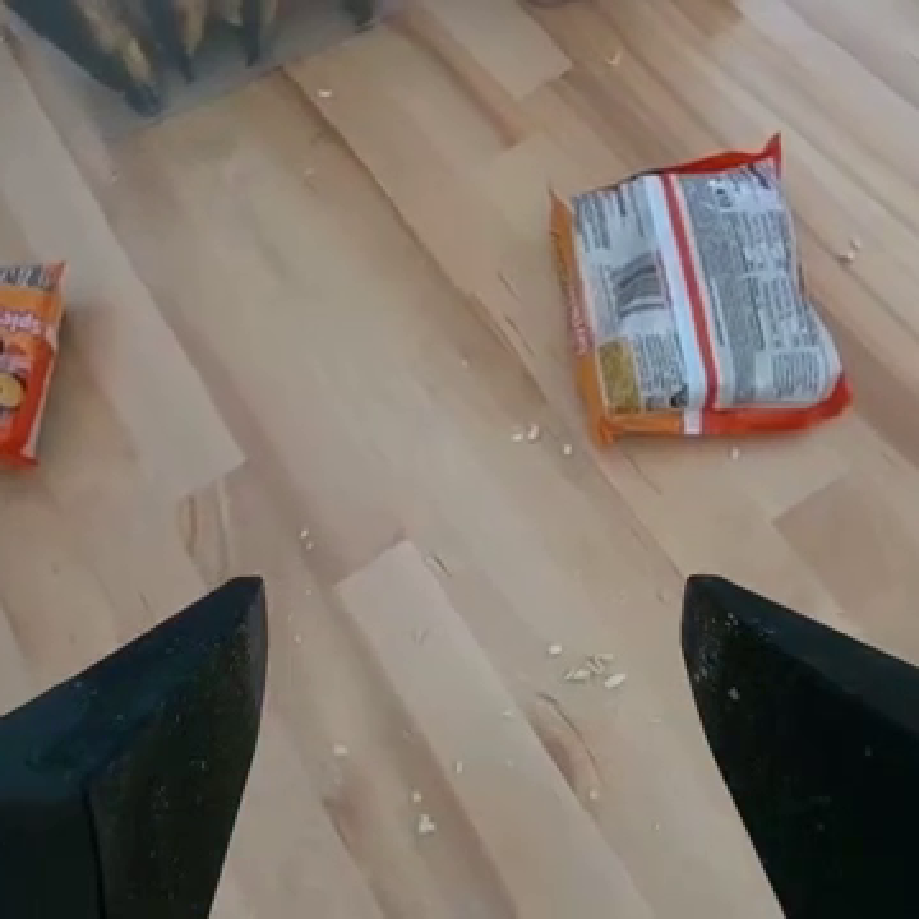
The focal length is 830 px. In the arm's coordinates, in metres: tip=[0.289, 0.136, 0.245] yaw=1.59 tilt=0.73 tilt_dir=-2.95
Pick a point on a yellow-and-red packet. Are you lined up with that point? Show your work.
Yellow-and-red packet: pixel (698, 292)
Where the gripper would land if it went straight down: (528, 722)
Offset right in the picture: about 0.087 m
Offset up in the picture: about 0.183 m
Picture right, in the arm's axes = (cos(yaw), sin(yaw)) = (cos(1.59), sin(1.59)) = (-0.019, 1.000)
Picture up, in the arm's axes = (-sin(yaw), cos(yaw)) = (-1.000, -0.019)
Move = offset right * picture right + offset up * picture up = 0.087 * (-0.019, 1.000) + 0.183 * (-1.000, -0.019) = (-0.185, 0.084) m
Target = tip + move = (0.289, 0.136) + (-0.185, 0.084) = (0.104, 0.220) m
Distance to move = sqrt((-0.185)^2 + 0.084^2) = 0.203 m
Lined up (within 0.02 m)? 0.203 >= 0.02, so no
